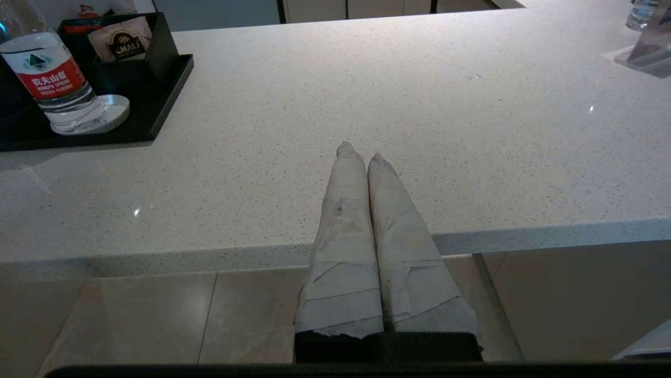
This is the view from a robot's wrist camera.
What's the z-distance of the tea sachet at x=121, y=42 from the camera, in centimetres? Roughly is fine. About 52 centimetres.
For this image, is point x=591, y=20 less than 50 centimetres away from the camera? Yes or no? no
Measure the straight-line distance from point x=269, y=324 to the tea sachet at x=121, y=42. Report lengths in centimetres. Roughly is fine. It comes to 92 centimetres.
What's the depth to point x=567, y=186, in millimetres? The camera is 375 millimetres from point x=567, y=186.
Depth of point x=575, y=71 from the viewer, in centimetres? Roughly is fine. The depth is 54 centimetres.
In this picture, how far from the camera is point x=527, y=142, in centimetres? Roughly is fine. Around 43 centimetres.
